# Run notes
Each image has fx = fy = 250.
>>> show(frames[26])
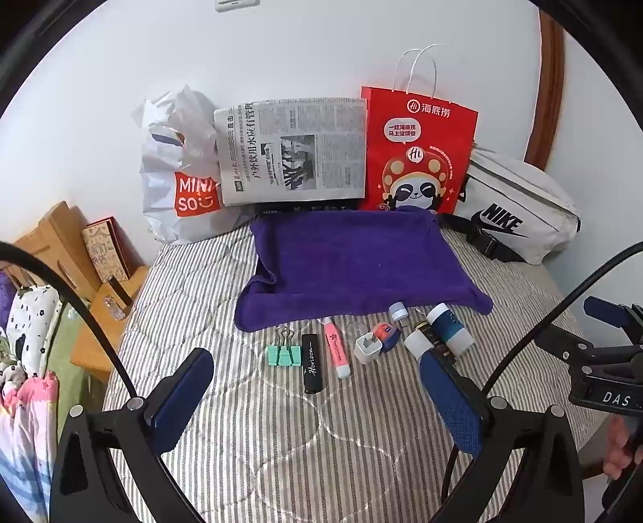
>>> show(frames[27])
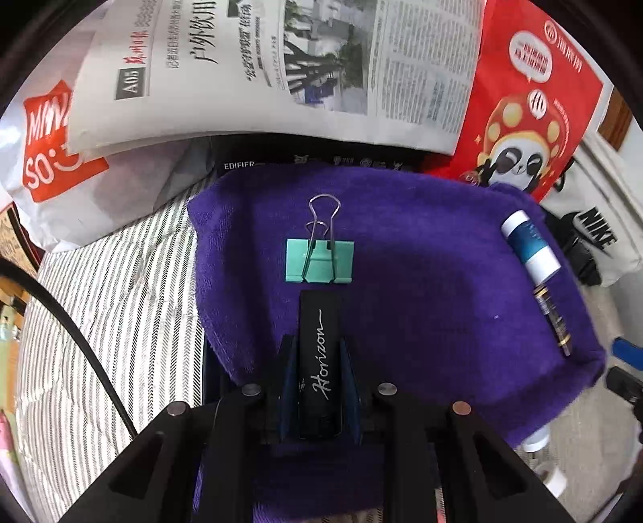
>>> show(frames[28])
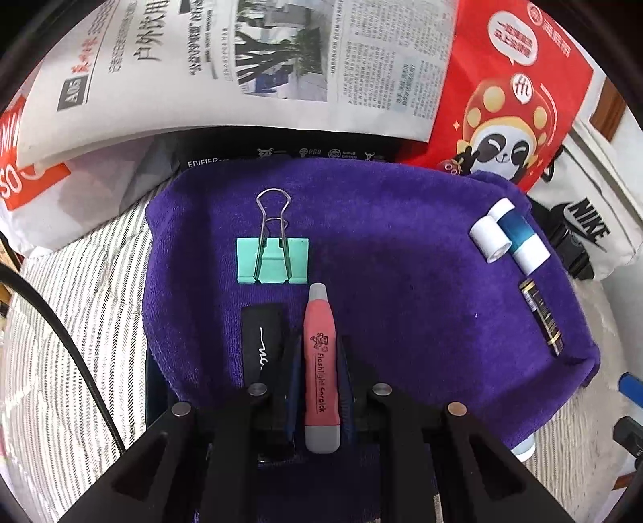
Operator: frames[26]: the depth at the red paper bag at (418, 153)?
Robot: 40.4 centimeters.
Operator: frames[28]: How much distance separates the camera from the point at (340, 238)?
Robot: 16.9 centimeters.
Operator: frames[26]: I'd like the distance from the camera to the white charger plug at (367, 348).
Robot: 28.2 centimeters.
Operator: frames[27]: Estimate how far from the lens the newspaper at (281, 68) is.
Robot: 10.6 centimeters.
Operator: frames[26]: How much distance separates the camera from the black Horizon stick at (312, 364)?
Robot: 28.7 centimeters.
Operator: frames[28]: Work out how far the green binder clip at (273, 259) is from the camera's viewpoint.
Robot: 13.8 centimeters.
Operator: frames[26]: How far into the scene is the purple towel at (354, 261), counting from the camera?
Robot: 41.5 centimeters.
